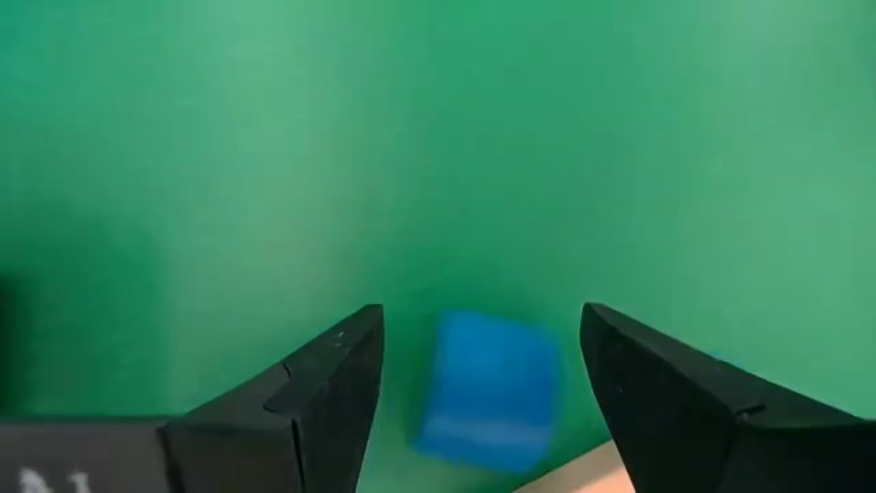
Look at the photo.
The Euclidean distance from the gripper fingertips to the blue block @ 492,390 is 21 millimeters.
